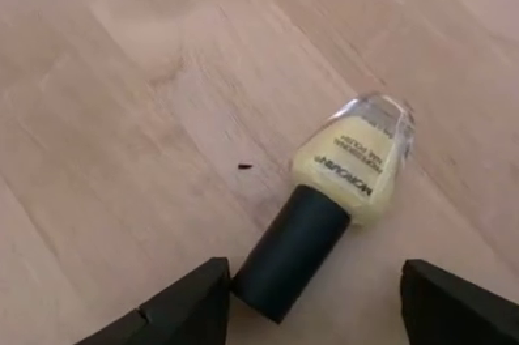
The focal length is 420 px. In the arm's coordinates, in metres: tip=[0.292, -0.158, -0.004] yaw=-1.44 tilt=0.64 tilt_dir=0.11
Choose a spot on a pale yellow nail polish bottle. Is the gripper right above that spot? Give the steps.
Pale yellow nail polish bottle: pixel (337, 186)
Going straight down, the gripper lands at: (312, 273)
Error right in the image ~ 0.004 m
Error up in the image ~ 0.019 m
Image right, in the arm's axes = (cos(yaw), sin(yaw)) = (cos(-1.44), sin(-1.44)) = (0.130, -0.991)
Image up, in the arm's axes = (-sin(yaw), cos(yaw)) = (0.991, 0.130)
Move = error right * image right + error up * image up = 0.004 * (0.130, -0.991) + 0.019 * (0.991, 0.130) = (0.019, -0.001) m
Goal = tip + move = (0.292, -0.158) + (0.019, -0.001) = (0.311, -0.159) m
Length of the move = sqrt(0.019**2 + (-0.001)**2) = 0.019 m
Lined up (within 0.02 m)? 0.019 < 0.02, so yes
